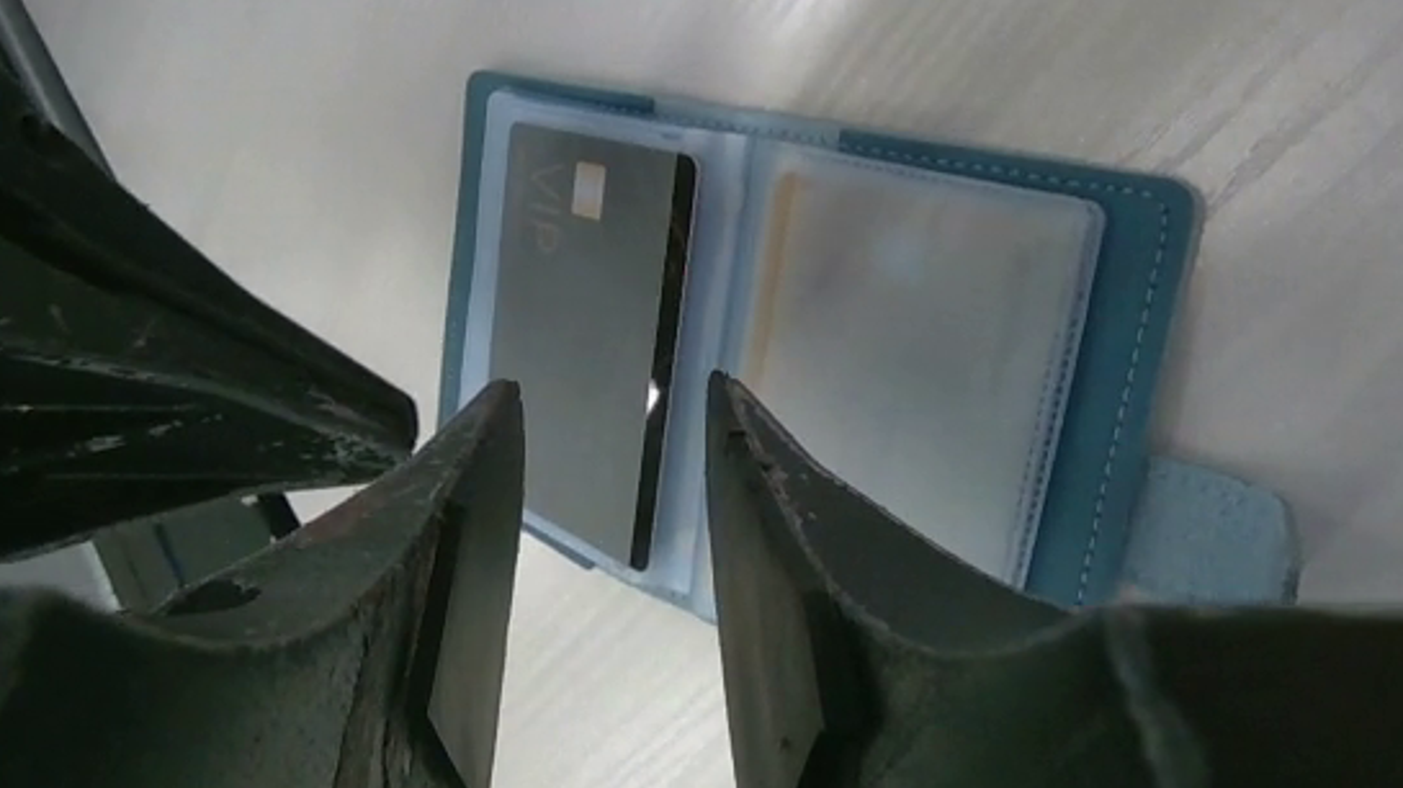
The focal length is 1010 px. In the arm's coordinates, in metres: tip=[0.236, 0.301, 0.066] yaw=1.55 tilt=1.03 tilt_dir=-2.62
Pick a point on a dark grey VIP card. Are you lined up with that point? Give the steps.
Dark grey VIP card: at (577, 333)
Going straight down, the gripper lands at: (783, 365)
Error right in the image ≈ -0.051 m
Error up in the image ≈ 0.002 m
Image right, in the arm's axes = (cos(yaw), sin(yaw)) = (cos(1.55), sin(1.55)) = (0.021, 1.000)
Image up, in the arm's axes = (-sin(yaw), cos(yaw)) = (-1.000, 0.021)
Move = error right · image right + error up · image up = -0.051 · (0.021, 1.000) + 0.002 · (-1.000, 0.021) = (-0.003, -0.051) m
New position = tip + move = (0.236, 0.301) + (-0.003, -0.051) = (0.233, 0.250) m
Length of the move = √((-0.003)² + (-0.051)²) = 0.051 m
Lined up (within 0.02 m)? 0.051 ≥ 0.02, so no
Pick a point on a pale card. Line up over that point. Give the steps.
Pale card: at (912, 346)
Going straight down, the gripper lands at: (783, 365)
Error right in the image ≈ 0.025 m
Error up in the image ≈ 0.006 m
Image right, in the arm's axes = (cos(yaw), sin(yaw)) = (cos(1.55), sin(1.55)) = (0.021, 1.000)
Image up, in the arm's axes = (-sin(yaw), cos(yaw)) = (-1.000, 0.021)
Move = error right · image right + error up · image up = 0.025 · (0.021, 1.000) + 0.006 · (-1.000, 0.021) = (-0.005, 0.025) m
New position = tip + move = (0.236, 0.301) + (-0.005, 0.025) = (0.231, 0.326) m
Length of the move = √((-0.005)² + 0.025²) = 0.025 m
Already lined up (within 0.02 m)? 0.025 ≥ 0.02, so no
